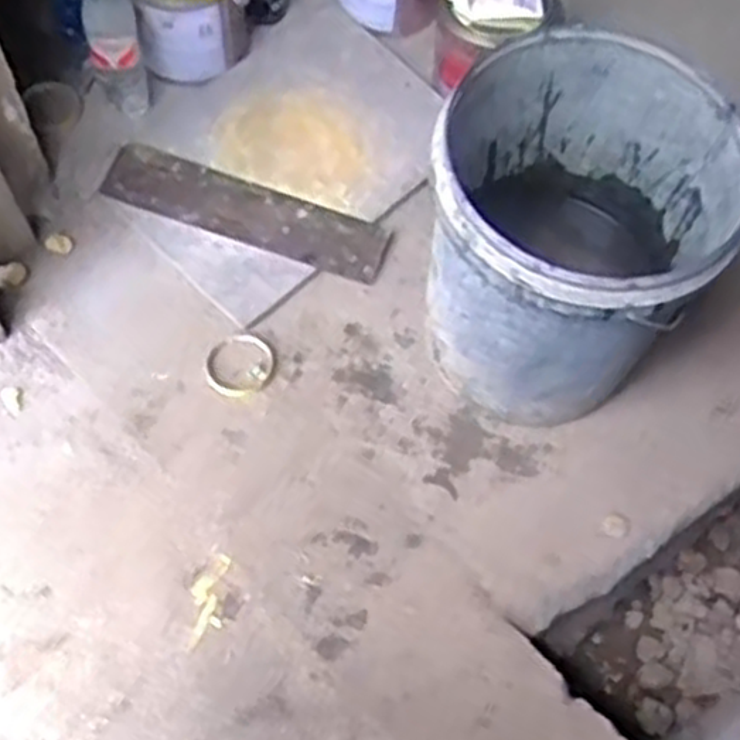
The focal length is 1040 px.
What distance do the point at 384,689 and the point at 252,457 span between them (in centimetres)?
31.2

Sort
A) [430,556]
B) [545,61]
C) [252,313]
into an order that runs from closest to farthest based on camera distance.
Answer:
[545,61] < [430,556] < [252,313]

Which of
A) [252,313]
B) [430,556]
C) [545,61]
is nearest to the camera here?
[545,61]

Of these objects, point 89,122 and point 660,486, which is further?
point 89,122

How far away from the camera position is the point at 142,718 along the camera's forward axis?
44.37 inches

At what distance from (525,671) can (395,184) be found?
2.186ft

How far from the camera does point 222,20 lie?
134.7 centimetres

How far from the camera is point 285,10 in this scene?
1473mm

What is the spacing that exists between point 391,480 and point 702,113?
1.744 feet

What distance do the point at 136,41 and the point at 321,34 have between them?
0.263 metres

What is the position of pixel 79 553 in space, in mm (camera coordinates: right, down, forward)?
(-331, 211, 1193)

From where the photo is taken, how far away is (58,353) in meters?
1.292

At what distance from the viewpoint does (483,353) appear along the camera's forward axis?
1.139 m

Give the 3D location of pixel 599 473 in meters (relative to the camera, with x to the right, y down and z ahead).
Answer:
(0.277, 0.125, 1.237)

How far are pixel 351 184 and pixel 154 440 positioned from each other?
431mm

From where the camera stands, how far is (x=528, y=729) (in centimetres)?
109.6

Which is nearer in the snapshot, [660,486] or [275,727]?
[275,727]

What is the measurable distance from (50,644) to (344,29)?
0.931 meters

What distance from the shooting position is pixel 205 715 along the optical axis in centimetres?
111.5

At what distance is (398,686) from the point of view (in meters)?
1.118

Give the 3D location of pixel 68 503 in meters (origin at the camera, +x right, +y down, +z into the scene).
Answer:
(-0.350, 0.155, 1.214)

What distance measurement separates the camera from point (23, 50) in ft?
4.786
